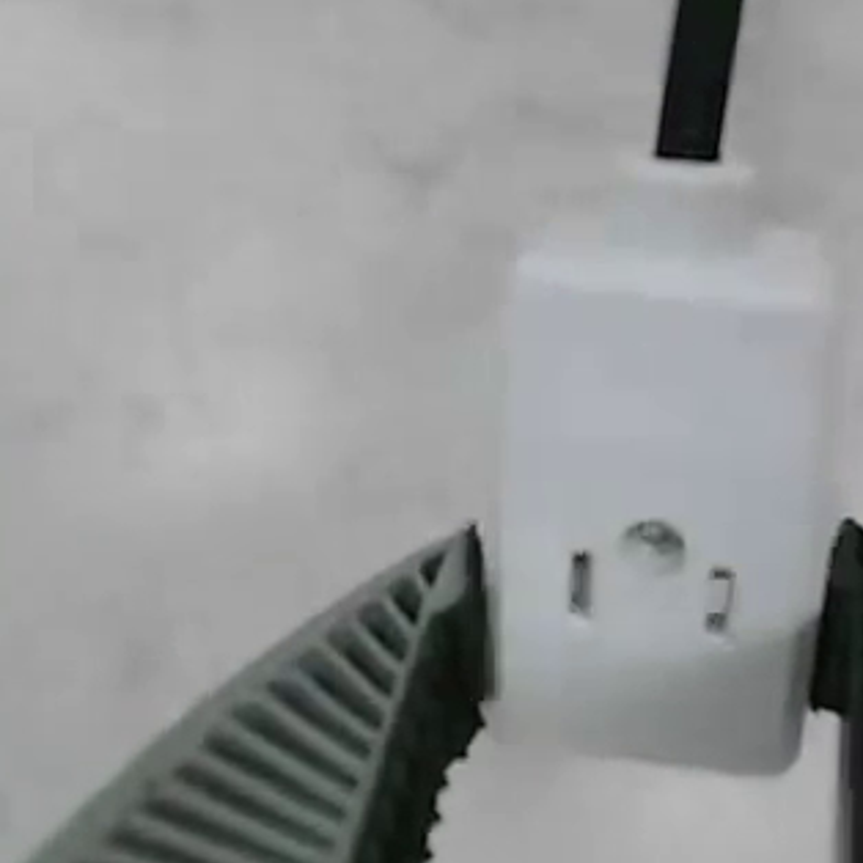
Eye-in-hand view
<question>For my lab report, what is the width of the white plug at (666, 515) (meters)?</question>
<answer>About 0.03 meters</answer>
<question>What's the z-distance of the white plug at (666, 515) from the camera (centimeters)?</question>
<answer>About 11 centimeters</answer>
